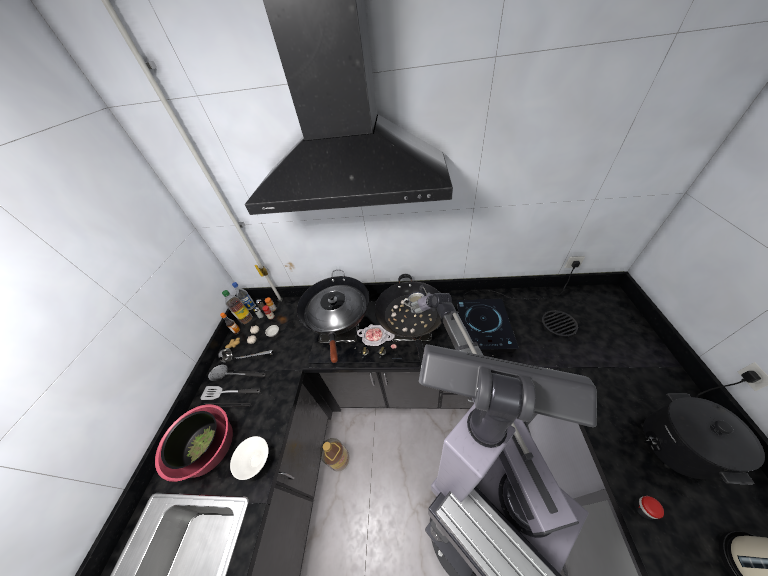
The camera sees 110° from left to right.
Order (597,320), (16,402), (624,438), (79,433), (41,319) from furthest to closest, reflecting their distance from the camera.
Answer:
(597,320)
(624,438)
(79,433)
(41,319)
(16,402)

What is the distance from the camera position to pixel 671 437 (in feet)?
3.281

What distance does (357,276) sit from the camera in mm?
1787

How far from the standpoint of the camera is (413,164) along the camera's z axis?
956mm

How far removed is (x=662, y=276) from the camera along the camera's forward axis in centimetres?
141.8

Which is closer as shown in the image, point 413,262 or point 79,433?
point 79,433

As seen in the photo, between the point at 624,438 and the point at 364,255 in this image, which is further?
the point at 364,255

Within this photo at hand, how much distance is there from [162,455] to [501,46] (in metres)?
2.097

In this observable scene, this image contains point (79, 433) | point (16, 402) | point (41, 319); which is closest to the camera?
point (16, 402)

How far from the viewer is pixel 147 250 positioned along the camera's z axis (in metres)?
1.274

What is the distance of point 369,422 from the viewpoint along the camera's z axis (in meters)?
2.051

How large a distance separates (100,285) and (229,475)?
38.05 inches

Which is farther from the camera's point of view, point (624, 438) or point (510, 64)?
point (624, 438)

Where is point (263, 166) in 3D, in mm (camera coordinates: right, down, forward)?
(-574, -579, 1282)

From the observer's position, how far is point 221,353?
156.1 cm

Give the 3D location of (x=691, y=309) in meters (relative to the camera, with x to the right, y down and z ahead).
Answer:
(1.459, 0.102, 1.277)

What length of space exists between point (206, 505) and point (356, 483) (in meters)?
0.952

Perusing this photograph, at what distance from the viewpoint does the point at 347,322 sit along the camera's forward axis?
1.517m

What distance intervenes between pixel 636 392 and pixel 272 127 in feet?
6.688

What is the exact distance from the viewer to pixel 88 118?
1060 mm

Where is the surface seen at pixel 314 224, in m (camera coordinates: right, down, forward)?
(-0.389, -0.356, 1.506)

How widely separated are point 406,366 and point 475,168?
105.2 cm

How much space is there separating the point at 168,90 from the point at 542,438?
2.597 meters
